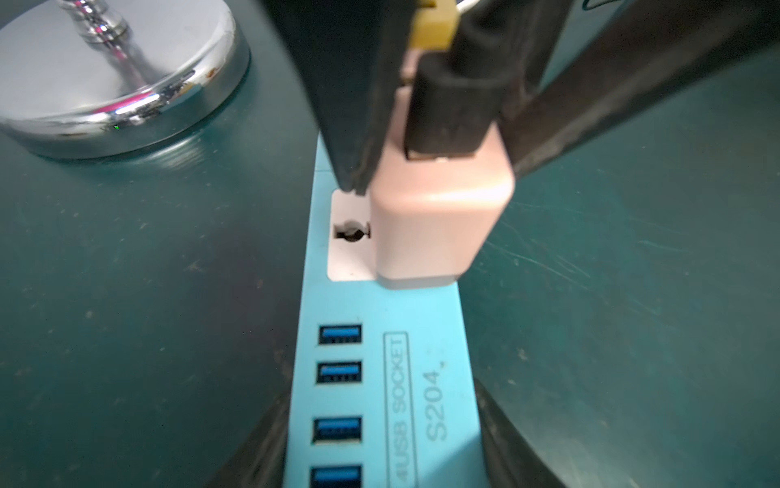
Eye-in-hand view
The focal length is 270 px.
What three-part shift, in the hand's frame, reaches the pale pink plug block seen at (435, 228)? -> I'd say 1.0 cm to the right, 6.3 cm up and 0.8 cm back.
What three-part shift, in the hand's frame, reaches the light-blue power strip seen at (425, 347)? -> I'd say 1.1 cm to the right, 2.9 cm up and 0.7 cm back.
